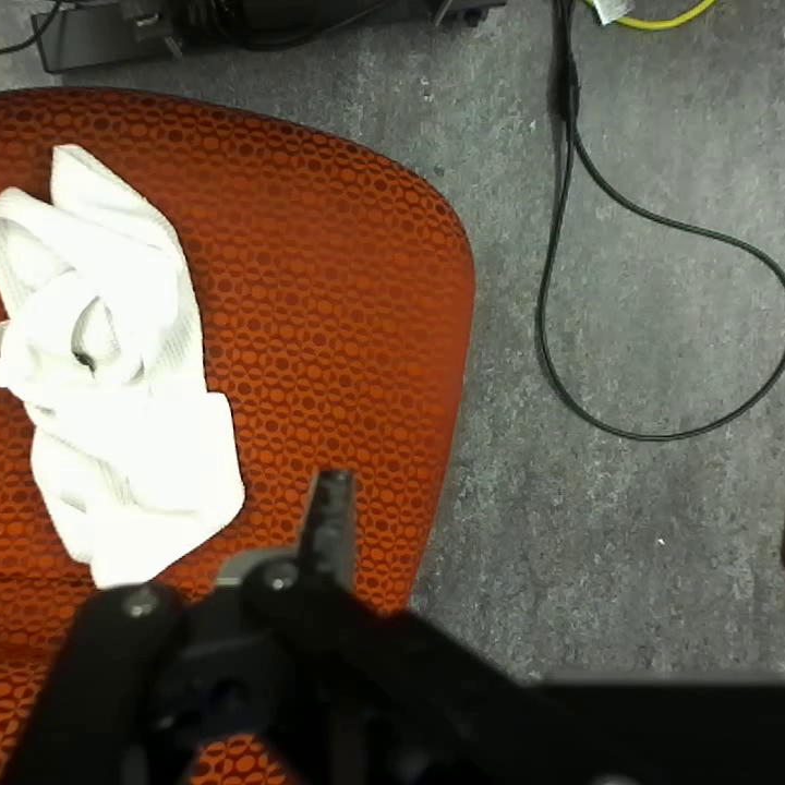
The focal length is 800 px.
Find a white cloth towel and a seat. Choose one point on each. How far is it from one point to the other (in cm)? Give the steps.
White cloth towel: pixel (91, 352), depth ≈ 62.8 cm
Seat: pixel (324, 241), depth ≈ 70.5 cm
Offset in the image plane ≈ 20.2 cm
Depth offset = 70.5 − 62.8 = 7.7 cm
Distance = √(offset in the image plane² + depth offset²) = √(20.2² + 7.7²) = 21.6 cm
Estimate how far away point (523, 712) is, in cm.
8.1
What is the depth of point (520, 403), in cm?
125.9
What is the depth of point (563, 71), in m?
1.16
